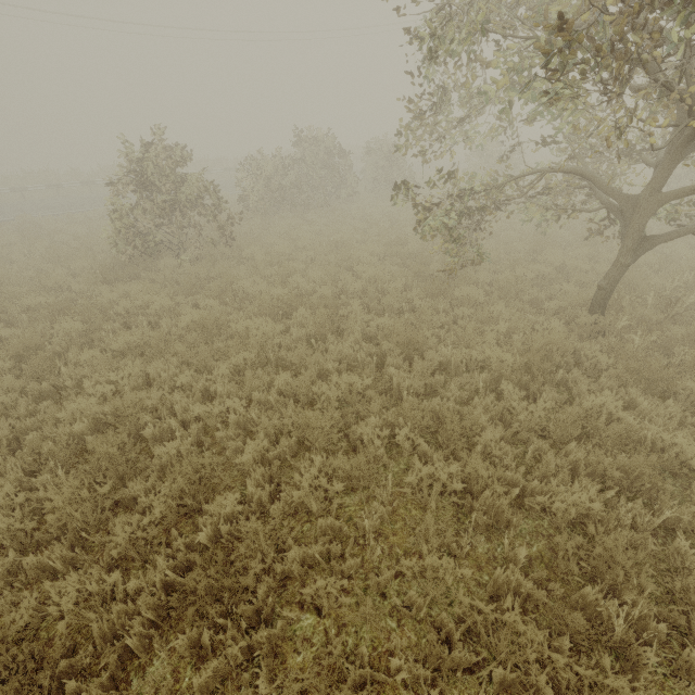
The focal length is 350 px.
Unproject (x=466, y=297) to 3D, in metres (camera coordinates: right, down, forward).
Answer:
(2.64, -1.12, 7.70)

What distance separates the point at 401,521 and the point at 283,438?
1729 millimetres

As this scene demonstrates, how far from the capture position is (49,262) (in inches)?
457

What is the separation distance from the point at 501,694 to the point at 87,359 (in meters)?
7.31

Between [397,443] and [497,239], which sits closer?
[397,443]

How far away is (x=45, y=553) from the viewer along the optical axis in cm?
346

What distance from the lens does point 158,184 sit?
10.0 meters

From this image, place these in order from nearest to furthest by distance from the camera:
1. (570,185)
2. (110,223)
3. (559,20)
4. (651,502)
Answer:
1. (559,20)
2. (651,502)
3. (570,185)
4. (110,223)

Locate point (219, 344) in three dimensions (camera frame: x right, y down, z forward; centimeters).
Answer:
(-244, -5, 664)

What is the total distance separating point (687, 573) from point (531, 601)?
1.43 m

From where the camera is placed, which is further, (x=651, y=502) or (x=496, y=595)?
(x=651, y=502)

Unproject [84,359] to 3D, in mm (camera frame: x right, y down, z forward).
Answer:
(-4982, 236, 6574)

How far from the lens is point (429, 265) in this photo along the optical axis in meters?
9.82

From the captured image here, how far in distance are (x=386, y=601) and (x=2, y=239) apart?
722 inches

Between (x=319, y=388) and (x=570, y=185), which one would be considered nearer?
(x=319, y=388)

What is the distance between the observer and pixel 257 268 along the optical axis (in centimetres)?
1049

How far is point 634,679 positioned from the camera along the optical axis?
2646 millimetres

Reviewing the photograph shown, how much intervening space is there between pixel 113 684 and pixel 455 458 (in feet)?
13.0

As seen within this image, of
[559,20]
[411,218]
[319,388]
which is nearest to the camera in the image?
[559,20]

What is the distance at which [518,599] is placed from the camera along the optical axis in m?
3.05

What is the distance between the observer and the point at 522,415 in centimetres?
459

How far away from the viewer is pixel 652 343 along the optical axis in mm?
6031
